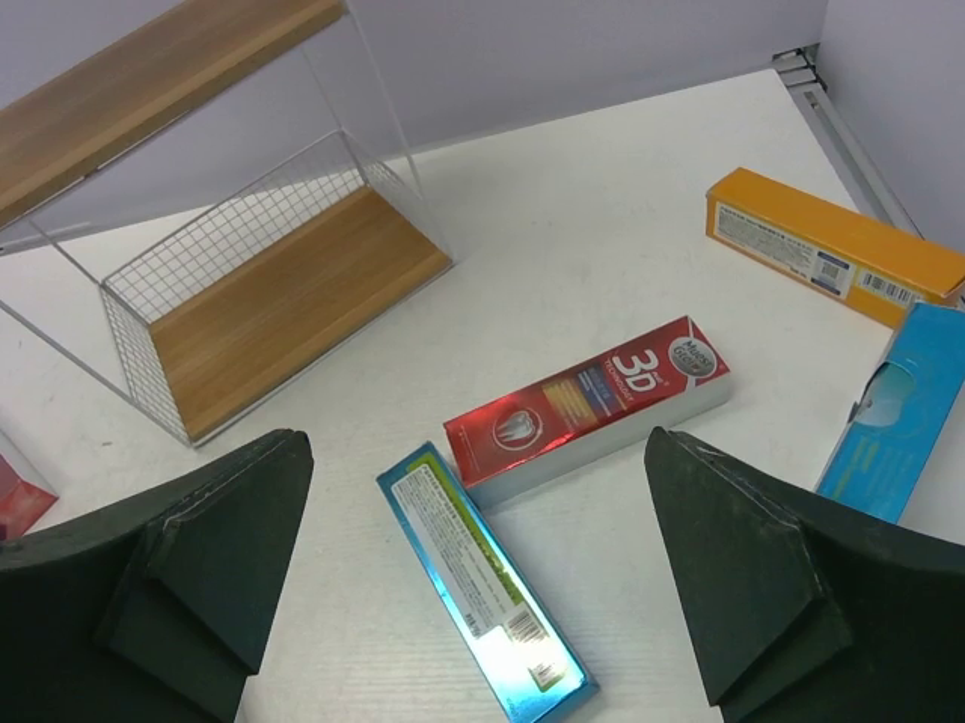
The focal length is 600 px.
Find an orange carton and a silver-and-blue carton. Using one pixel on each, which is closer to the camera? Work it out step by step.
Orange carton: pixel (863, 262), depth ≈ 40.8 cm
Silver-and-blue carton: pixel (537, 678), depth ≈ 31.4 cm
Compare the depths: 31.4 < 40.8
Closer to the camera: silver-and-blue carton
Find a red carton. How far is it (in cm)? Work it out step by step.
Pixel: (661, 377)
Opposite edges: (458, 469), (717, 353)
Span in pixels = √((717 - 458)² + (469 - 353)²) = 284 px
Physical span ≈ 19.2 cm
Depth = focal length × physical span / span in pixels = 600 × 19.2 / 284 = 40.6 cm
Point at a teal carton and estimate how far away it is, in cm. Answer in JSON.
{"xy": [879, 460], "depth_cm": 32.3}
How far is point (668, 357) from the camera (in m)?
0.409
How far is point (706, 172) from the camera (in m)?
0.559
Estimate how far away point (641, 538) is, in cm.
38.2
